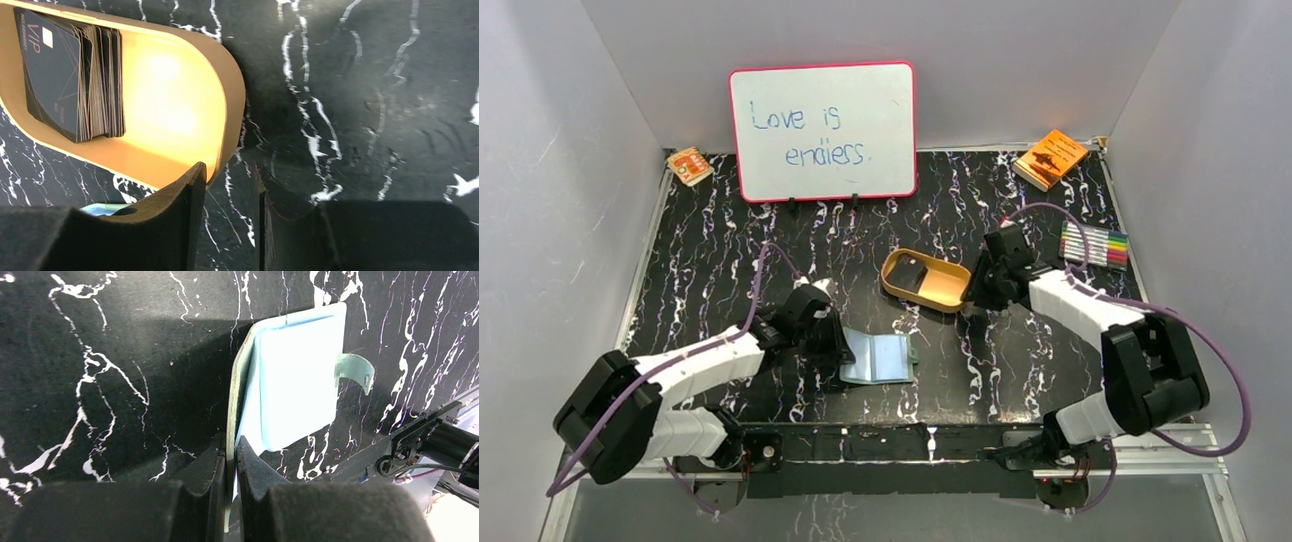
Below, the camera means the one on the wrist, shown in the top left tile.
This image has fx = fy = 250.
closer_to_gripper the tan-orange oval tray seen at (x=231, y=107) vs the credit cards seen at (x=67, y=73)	the tan-orange oval tray
